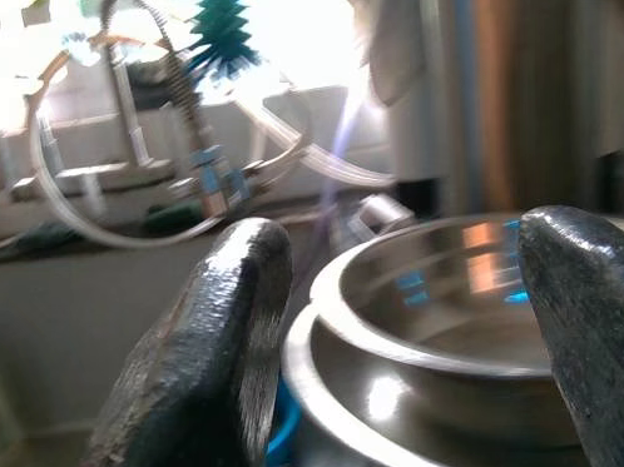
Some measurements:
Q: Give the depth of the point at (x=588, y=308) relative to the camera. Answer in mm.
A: 71 mm
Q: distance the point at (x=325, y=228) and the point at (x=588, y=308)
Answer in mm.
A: 443 mm
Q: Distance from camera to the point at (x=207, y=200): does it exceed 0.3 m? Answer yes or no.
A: yes
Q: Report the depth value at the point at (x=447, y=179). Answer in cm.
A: 35.0 cm
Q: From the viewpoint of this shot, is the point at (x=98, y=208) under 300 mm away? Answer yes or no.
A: no
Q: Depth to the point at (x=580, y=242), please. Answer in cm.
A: 7.6 cm
